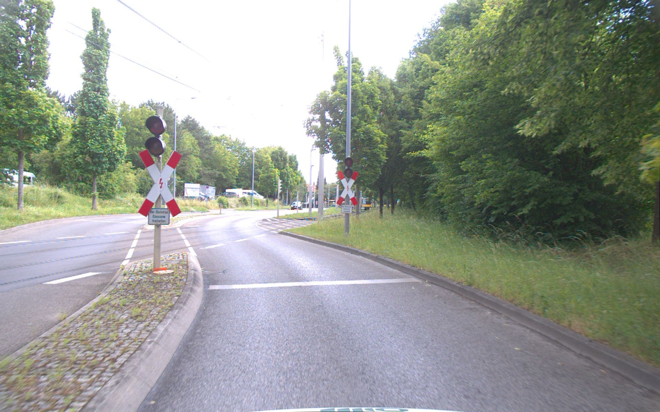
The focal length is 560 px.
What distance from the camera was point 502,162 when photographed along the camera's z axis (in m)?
16.1

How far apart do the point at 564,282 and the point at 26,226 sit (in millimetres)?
22743

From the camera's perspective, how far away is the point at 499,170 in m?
15.4

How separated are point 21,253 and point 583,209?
1528 cm

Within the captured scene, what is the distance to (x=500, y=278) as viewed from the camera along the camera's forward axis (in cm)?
848

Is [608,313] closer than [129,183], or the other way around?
[608,313]

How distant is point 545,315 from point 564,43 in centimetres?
334

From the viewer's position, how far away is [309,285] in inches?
396

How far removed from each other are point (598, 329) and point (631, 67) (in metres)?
5.64

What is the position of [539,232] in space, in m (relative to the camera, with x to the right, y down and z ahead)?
(6.41, 0.88, 17.47)

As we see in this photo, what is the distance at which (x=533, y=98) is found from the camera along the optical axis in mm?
9845

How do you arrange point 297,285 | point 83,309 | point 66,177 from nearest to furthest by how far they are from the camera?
point 83,309
point 297,285
point 66,177

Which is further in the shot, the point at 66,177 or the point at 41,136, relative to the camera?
the point at 66,177

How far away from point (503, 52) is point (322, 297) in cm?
450

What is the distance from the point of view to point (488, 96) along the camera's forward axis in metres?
14.4

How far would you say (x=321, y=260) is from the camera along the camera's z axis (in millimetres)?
14418

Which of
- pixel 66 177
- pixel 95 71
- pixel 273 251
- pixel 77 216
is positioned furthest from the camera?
pixel 66 177

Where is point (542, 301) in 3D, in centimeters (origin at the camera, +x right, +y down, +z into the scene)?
(271, 124, 726)

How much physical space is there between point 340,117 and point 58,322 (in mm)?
21545

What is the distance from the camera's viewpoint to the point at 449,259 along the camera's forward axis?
11780 mm

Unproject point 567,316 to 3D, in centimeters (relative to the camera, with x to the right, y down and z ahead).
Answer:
(274, 128, 656)

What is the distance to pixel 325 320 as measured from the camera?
7.19 metres
